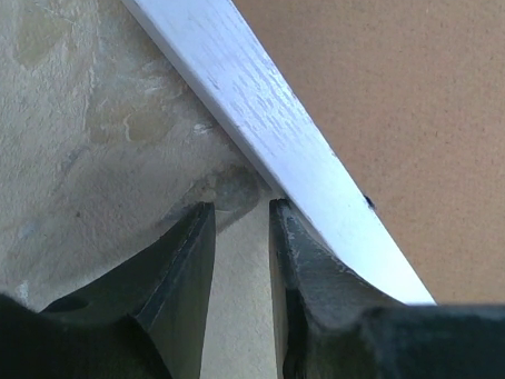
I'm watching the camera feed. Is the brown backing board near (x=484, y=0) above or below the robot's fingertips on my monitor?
above
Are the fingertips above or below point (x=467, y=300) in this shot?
above
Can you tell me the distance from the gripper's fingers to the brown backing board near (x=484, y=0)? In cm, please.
roughly 10.4 cm
